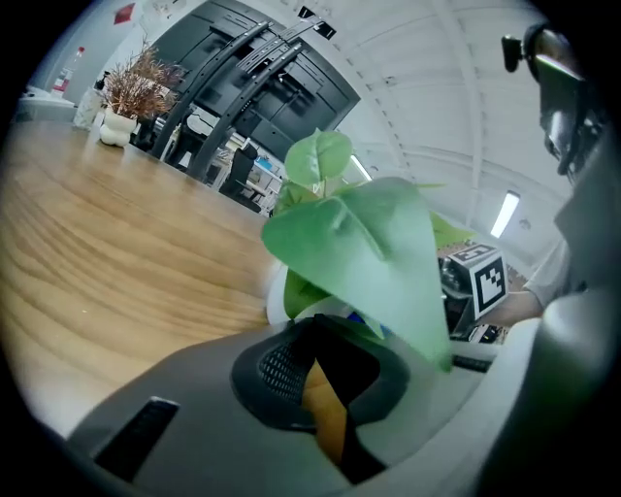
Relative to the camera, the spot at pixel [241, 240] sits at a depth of 28 cm.
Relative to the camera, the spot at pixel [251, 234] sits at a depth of 33 cm.
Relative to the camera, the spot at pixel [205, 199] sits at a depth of 32 cm.
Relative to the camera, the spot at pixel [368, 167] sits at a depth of 366 cm.
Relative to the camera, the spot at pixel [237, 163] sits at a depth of 157 cm.
